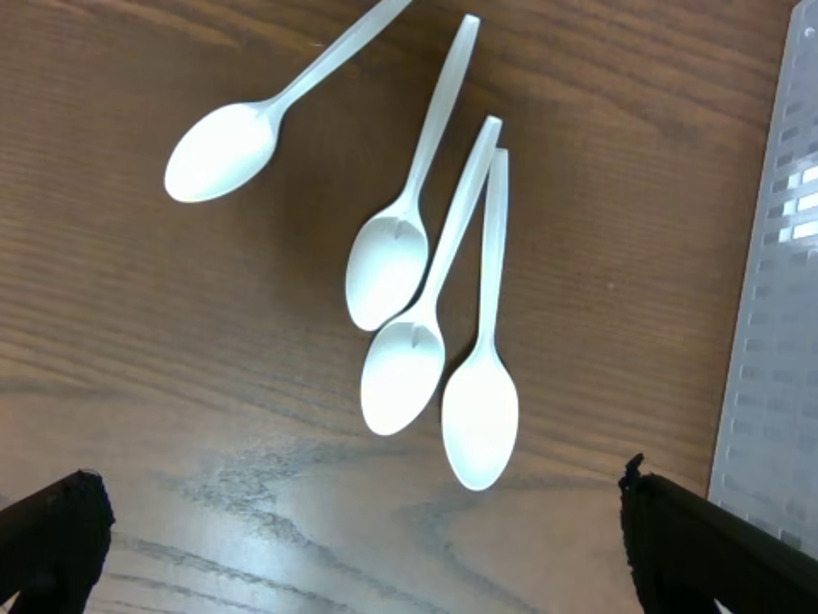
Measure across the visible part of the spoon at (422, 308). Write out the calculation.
True size: about 16.8 cm
Endpoints: (381, 433), (486, 119)
Size in the image = sqrt((486 - 381)^2 + (433 - 119)^2) = 331 px
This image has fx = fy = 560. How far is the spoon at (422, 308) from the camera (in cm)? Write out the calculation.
Depth = focal length * true size / size in the image = 560 * 16.8 / 331 = 28.4 cm
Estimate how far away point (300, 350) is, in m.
0.276
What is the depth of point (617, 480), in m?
0.282
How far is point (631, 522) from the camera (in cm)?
9.4
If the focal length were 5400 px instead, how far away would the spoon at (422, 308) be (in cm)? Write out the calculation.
Depth = focal length * true size / size in the image = 5400 * 16.8 / 331 = 274.1 cm
